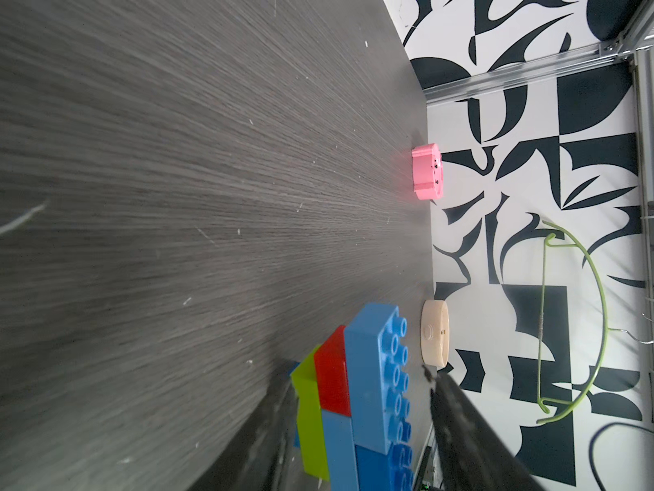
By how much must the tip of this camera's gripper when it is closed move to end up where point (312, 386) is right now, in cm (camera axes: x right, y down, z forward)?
(-1.9, 2.4, 5.7)

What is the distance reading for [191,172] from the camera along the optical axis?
139 millimetres

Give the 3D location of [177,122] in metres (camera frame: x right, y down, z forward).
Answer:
(-0.068, -0.053, 0.134)

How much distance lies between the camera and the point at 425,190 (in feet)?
1.71

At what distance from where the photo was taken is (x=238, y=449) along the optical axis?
68 mm

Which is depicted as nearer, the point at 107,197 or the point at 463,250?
the point at 107,197

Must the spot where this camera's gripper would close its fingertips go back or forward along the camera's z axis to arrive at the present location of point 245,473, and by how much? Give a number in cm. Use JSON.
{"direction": "back", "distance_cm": 3.4}

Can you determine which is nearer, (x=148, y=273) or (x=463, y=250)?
(x=148, y=273)

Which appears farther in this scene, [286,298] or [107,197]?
[286,298]

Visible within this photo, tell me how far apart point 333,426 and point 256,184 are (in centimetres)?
13.6

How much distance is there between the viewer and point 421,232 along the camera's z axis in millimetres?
583

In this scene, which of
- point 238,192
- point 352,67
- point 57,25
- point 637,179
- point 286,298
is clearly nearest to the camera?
point 57,25

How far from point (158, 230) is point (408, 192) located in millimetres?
442

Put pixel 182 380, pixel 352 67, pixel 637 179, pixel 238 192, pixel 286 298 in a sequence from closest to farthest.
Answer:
pixel 182 380, pixel 238 192, pixel 286 298, pixel 352 67, pixel 637 179

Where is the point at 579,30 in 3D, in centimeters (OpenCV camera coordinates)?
(51.3, -41.1, 48.5)

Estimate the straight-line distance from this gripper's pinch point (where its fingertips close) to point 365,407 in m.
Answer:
0.05

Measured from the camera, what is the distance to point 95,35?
0.11 metres

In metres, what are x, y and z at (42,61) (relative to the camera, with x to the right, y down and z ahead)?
(-0.090, -0.055, 0.097)

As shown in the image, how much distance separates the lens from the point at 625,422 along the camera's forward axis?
512 mm

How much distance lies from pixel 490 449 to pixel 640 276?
74.8 cm

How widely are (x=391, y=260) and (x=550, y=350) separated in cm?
49.8

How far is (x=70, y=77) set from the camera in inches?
4.04

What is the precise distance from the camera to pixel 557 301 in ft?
1.87

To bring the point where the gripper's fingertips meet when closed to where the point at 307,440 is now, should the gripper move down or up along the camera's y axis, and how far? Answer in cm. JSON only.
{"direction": "down", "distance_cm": 5.7}

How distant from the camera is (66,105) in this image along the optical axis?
0.335 feet

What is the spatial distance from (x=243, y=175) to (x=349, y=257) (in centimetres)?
14.5

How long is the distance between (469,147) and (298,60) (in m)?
0.62
